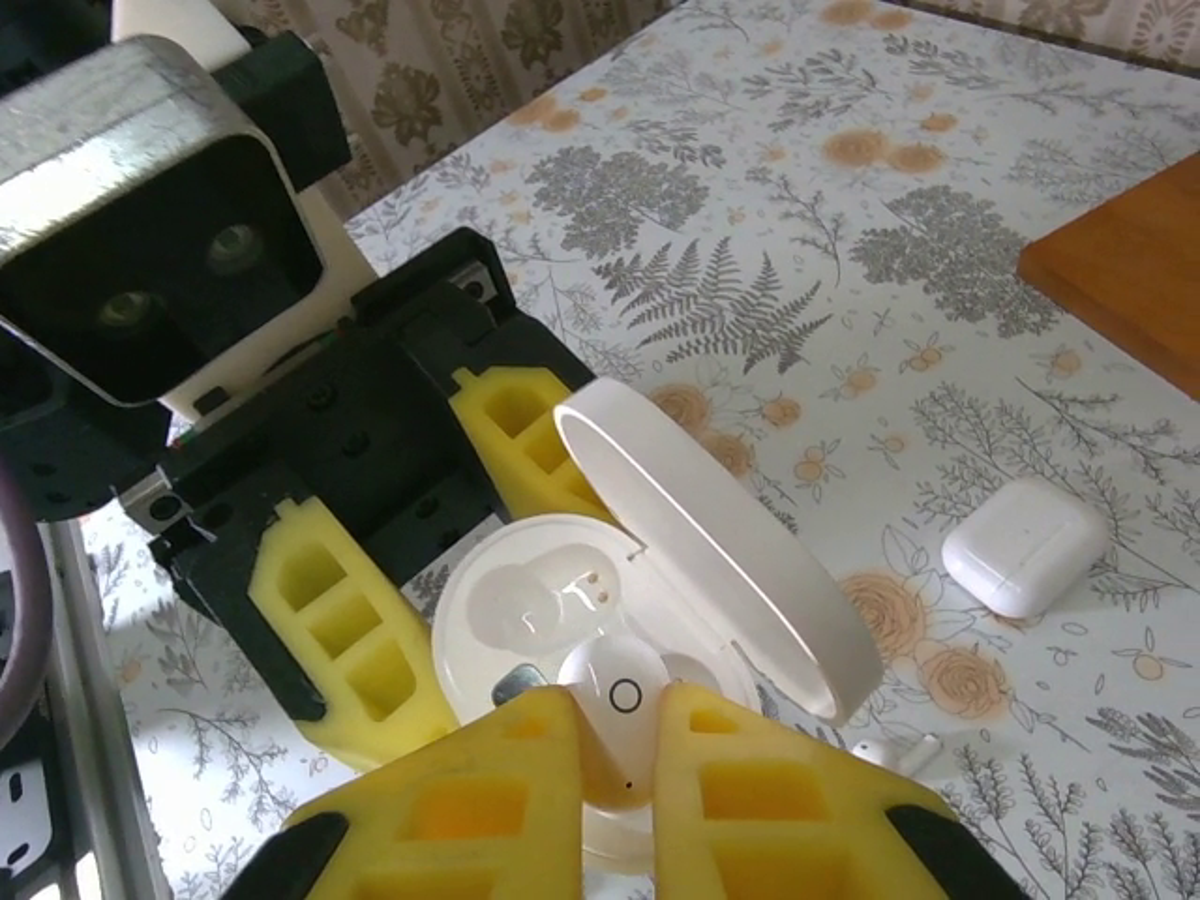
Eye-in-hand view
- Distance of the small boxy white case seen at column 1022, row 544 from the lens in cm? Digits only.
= 28.7
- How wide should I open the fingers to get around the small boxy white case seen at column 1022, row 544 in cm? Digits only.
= 5.8
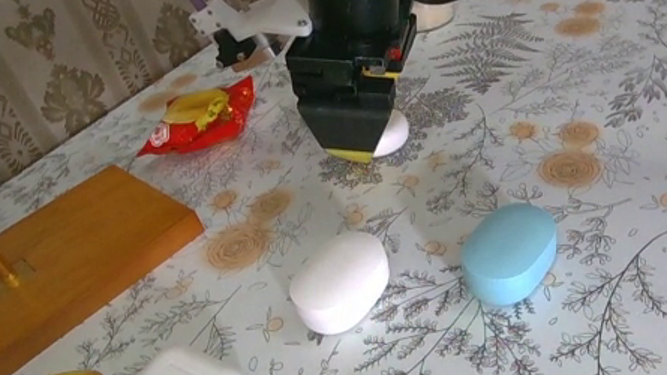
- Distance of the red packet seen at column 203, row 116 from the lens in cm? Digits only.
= 47.5
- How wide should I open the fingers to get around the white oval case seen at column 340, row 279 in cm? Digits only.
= 4.1
